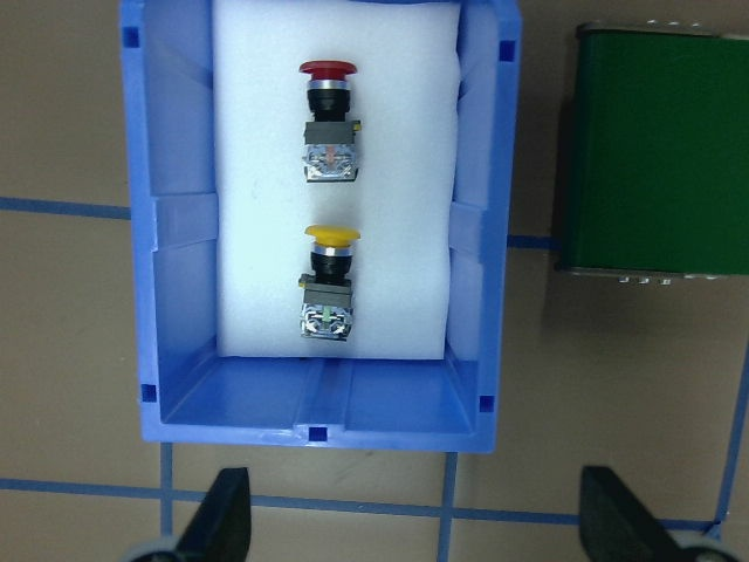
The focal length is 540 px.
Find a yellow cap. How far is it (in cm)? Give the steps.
Location: (329, 234)
Edges: (315, 236), (359, 236)
Apparent size = 359 - 315 = 44 px
True size: about 3.3 cm
Depth = focal length * true size / apparent size = 540 * 3.3 / 44 = 40.5 cm
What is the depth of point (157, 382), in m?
0.331
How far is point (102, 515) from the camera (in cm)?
46.8
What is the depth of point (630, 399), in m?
0.457
